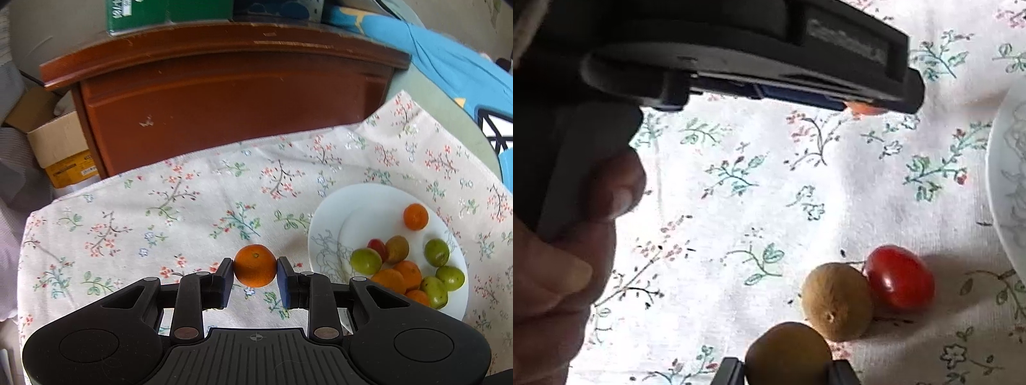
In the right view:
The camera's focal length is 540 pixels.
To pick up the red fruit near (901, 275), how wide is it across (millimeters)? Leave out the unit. 29
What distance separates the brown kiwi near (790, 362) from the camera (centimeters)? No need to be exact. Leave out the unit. 14
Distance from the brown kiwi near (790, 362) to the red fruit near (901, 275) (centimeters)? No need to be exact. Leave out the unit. 7
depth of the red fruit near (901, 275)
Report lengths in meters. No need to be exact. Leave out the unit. 0.19
